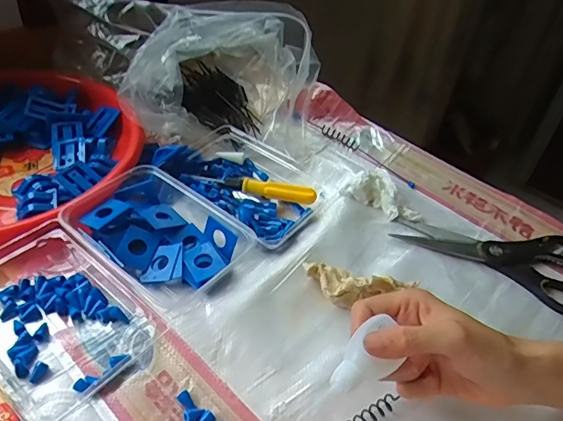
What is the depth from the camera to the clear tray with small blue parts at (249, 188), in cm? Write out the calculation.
Edges: (198, 140), (305, 224)
True span parallel to the image plane ≈ 15.1 cm
Span in pixels = √((305 − 198)² + (224 − 140)²) = 136 px
Focal length ≈ 470 px
Depth = focal length × true span / span in pixels = 470 × 15.1 / 136 = 52.2 cm
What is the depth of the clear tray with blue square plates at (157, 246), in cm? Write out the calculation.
Edges: (107, 182), (214, 285)
True span parallel to the image plane ≈ 14.4 cm
Span in pixels = √((214 − 107)² + (285 − 182)²) = 149 px
Depth = focal length × true span / span in pixels = 470 × 14.4 / 149 = 45.4 cm
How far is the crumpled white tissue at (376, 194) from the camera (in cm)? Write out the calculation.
Edges: (352, 176), (421, 217)
True span parallel to the image plane ≈ 9.0 cm
Span in pixels = √((421 − 352)² + (217 − 176)²) = 80 px
Depth = focal length × true span / span in pixels = 470 × 9.0 / 80 = 52.9 cm
